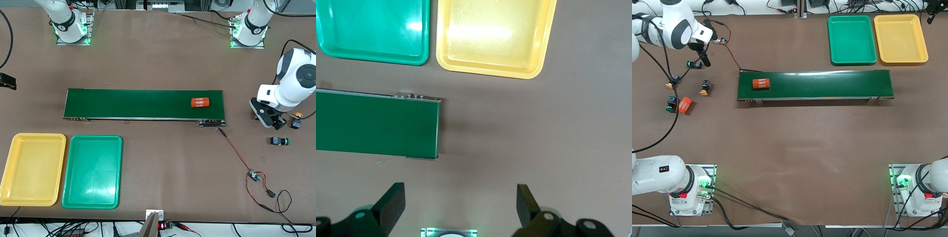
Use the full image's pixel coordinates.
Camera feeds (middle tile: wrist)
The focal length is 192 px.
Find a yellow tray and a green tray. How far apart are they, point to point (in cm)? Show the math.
Yellow tray: pixel (494, 40), depth: about 47.5 cm
Green tray: pixel (370, 29), depth: about 45.6 cm
Difference in the image plane: about 30.0 cm
Depth difference = 47.5 - 45.6 = 1.9 cm
Distance = sqrt(difference in the image plane^2 + depth difference^2) = sqrt(30.0^2 + 1.9^2) = 30.1 cm
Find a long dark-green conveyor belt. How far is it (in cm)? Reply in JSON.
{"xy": [376, 123], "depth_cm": 46.0}
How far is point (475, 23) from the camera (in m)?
0.46
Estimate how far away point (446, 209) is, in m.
0.64
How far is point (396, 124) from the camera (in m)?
0.46
